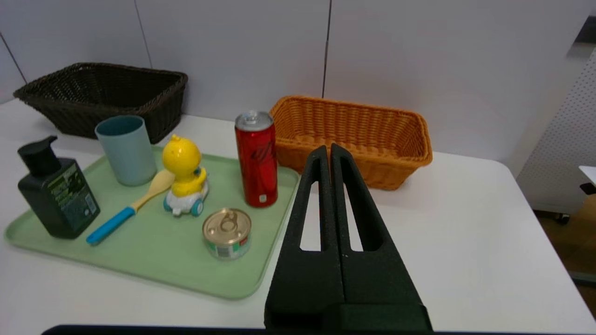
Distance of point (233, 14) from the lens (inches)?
22.4
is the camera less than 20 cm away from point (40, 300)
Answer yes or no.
no
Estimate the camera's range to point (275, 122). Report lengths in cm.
56.1
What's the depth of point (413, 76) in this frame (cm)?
56.5
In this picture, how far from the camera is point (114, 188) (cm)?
49.6
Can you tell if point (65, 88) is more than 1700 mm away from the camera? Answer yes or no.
no
